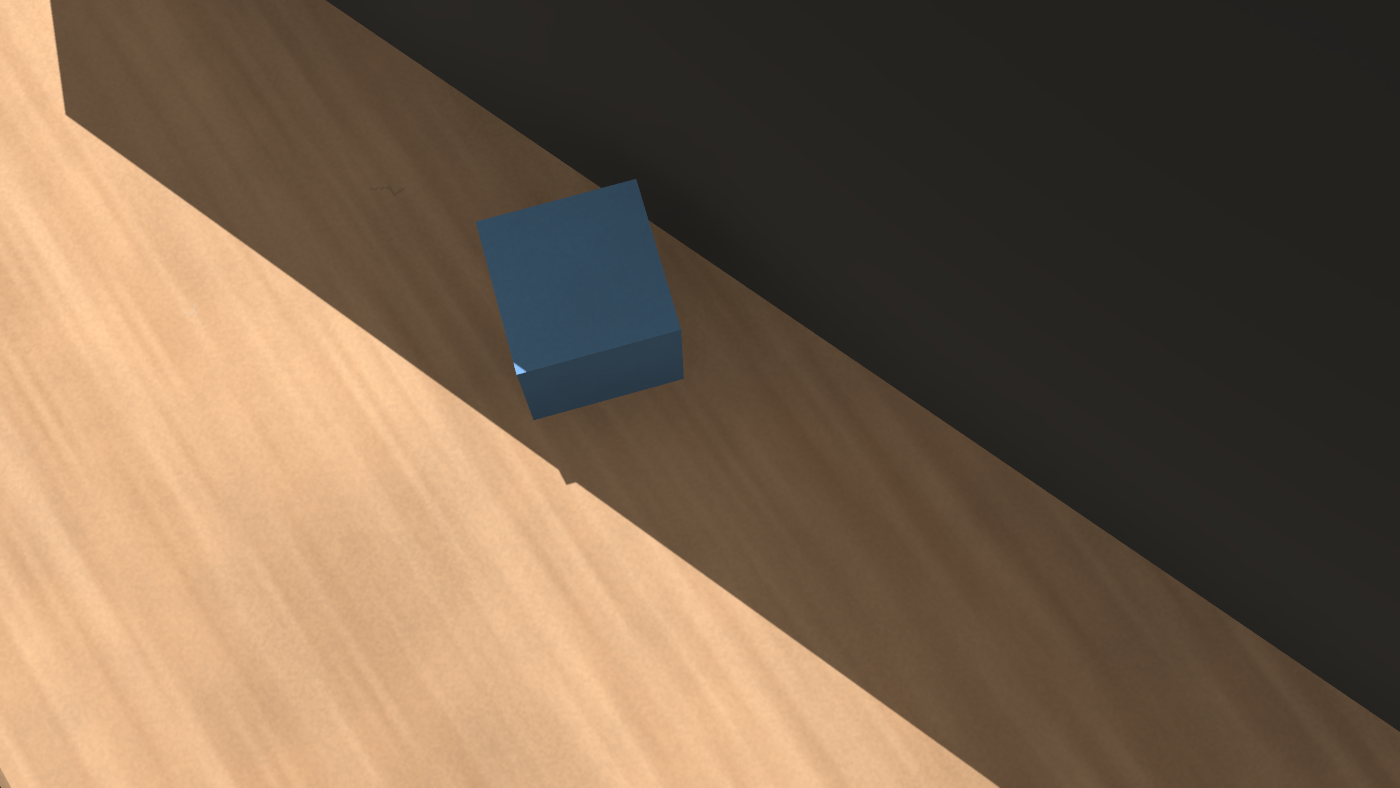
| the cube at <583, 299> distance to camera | 27.8 cm |
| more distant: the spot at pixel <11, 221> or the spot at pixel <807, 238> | the spot at pixel <11, 221> |
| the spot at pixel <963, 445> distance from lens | 29.9 cm |
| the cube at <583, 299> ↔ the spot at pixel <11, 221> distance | 11.3 cm |
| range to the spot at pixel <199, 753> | 28.5 cm |
